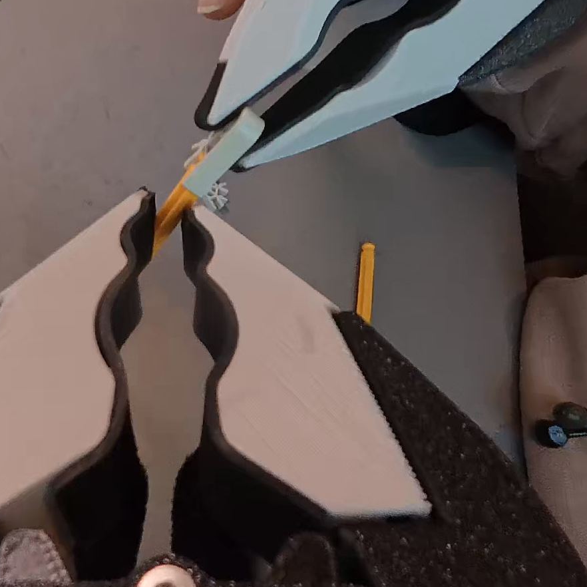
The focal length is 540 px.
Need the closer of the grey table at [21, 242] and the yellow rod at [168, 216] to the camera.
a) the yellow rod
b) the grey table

a) the yellow rod

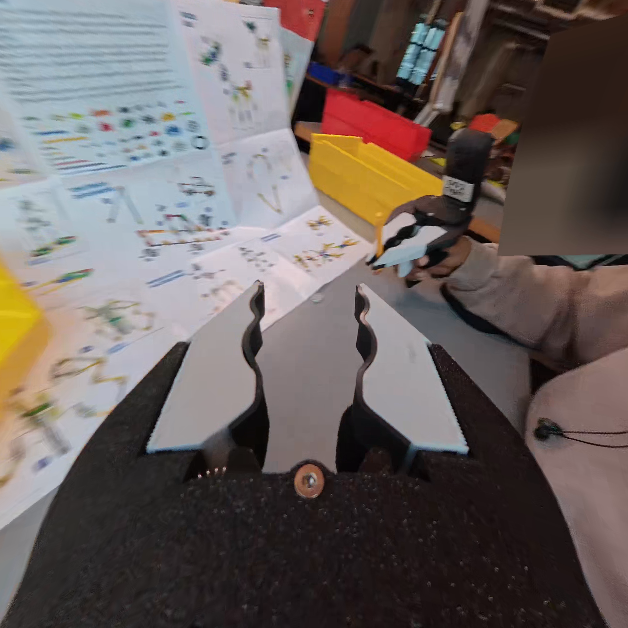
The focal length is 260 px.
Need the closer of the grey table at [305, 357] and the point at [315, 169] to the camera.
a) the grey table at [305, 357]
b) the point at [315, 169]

a) the grey table at [305, 357]

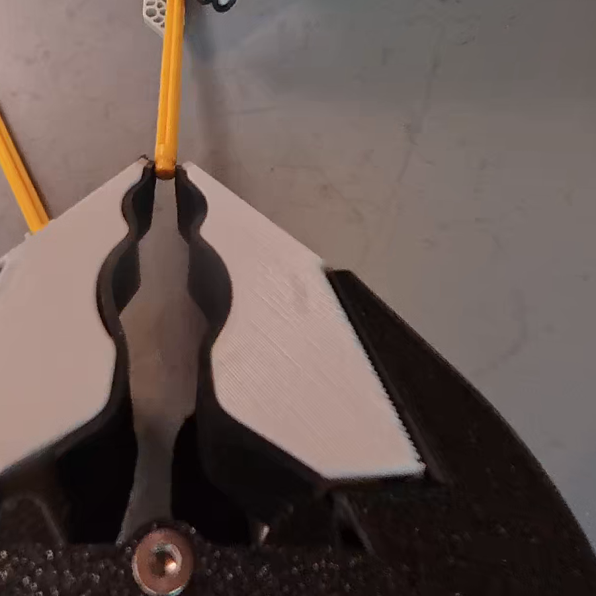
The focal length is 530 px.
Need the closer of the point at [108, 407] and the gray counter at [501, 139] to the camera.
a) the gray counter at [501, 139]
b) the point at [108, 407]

b) the point at [108, 407]

